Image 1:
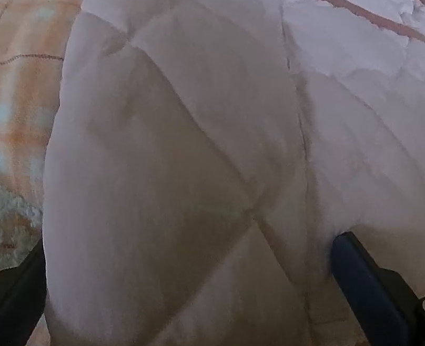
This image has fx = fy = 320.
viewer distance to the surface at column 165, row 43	0.103 metres.
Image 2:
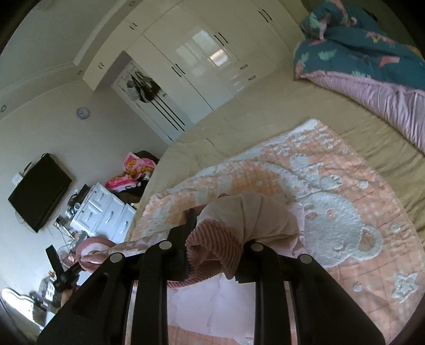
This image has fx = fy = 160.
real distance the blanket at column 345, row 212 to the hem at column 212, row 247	0.334 metres.
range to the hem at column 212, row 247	0.074 metres.
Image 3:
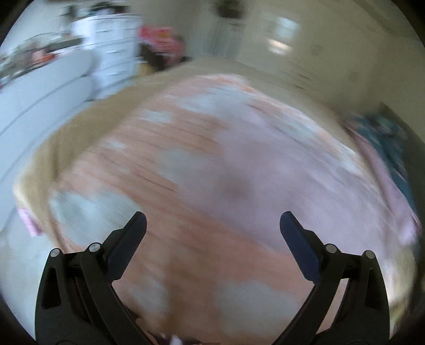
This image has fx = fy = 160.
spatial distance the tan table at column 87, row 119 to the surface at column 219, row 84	0.530 metres.
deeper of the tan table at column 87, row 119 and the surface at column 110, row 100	The surface at column 110, row 100.
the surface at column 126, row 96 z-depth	0.416 metres.
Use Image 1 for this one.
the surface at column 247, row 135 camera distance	0.101 metres.
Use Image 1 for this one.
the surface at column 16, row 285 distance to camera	0.072 metres.
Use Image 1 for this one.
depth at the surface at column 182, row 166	0.088 metres.
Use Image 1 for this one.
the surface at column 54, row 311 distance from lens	0.071 metres.
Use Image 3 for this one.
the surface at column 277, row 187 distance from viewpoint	0.286 metres.
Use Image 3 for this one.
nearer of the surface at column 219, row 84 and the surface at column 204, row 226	The surface at column 204, row 226.
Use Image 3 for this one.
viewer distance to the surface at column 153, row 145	0.300 metres.
